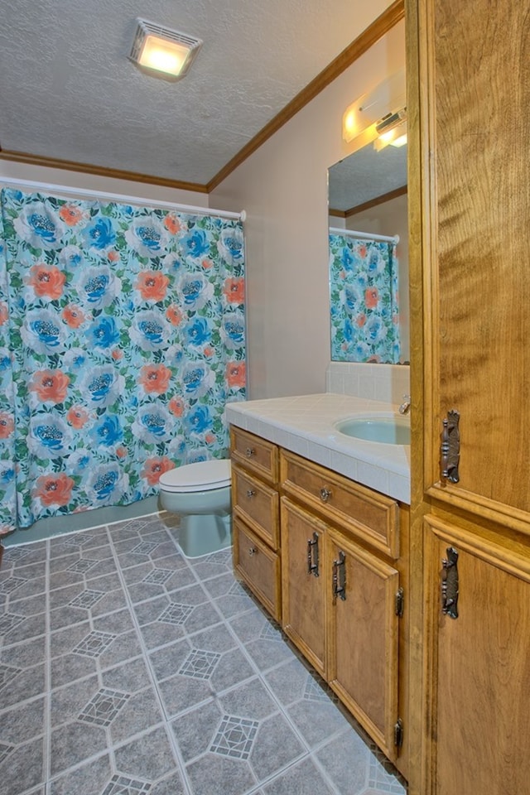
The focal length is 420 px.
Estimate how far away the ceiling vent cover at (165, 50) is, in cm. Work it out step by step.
Opposite edges: (132, 41), (192, 62)
True size: about 26.0 cm
Size in the image = sqrt((192 - 132)^2 + (62 - 41)^2) = 64 px
Depth = focal length * true size / size in the image = 420 * 26.0 / 64 = 170.6 cm
